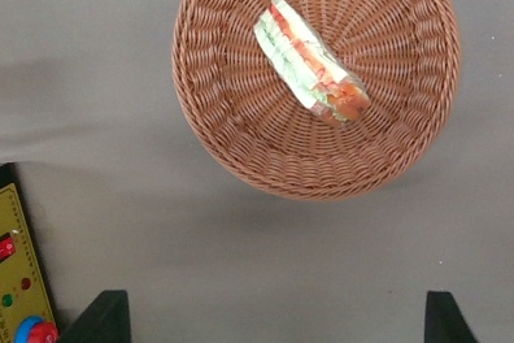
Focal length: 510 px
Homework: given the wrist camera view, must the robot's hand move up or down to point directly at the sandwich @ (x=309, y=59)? Up
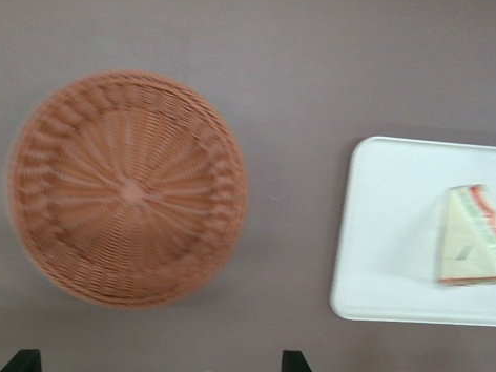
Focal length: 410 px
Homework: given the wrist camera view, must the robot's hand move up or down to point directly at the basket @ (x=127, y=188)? Up
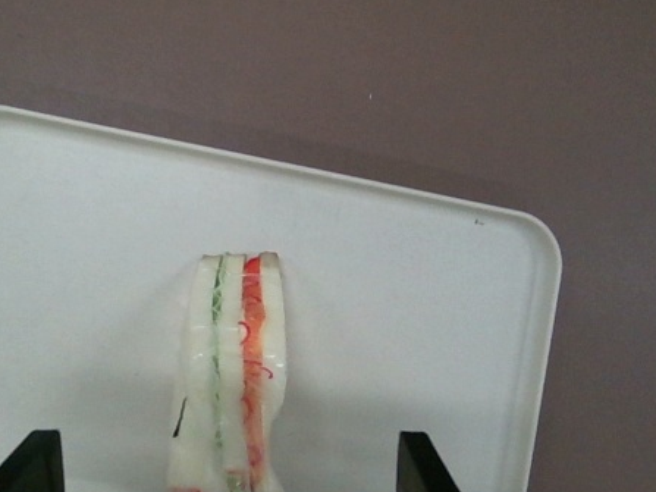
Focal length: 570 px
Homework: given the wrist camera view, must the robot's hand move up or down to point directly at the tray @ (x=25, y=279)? Up
